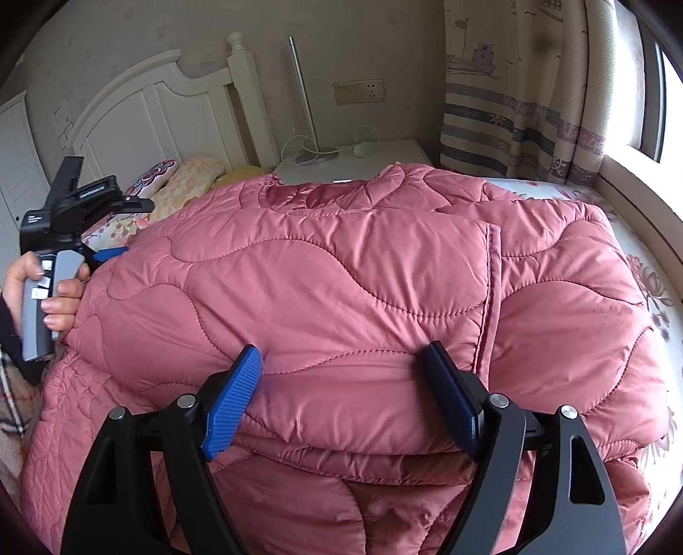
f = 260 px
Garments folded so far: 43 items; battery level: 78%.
Please compute the straight-line distance between the pink quilted padded coat @ 342,290 and the white headboard @ 150,111. Answer: Roughly 49.6 in
Compared with the spot at pixel 318,347, is the white headboard @ 150,111 closer to the camera? Answer: No
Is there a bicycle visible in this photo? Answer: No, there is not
Tell me how far into the scene the spot at pixel 379,319 sits, measured from the camera. Answer: Roughly 4.3 in
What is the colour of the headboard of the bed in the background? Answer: The headboard is white.
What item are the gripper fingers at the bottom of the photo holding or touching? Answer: A pink quilted garment
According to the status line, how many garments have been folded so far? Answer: 43 items
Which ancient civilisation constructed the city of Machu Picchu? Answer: The Inca civilisation
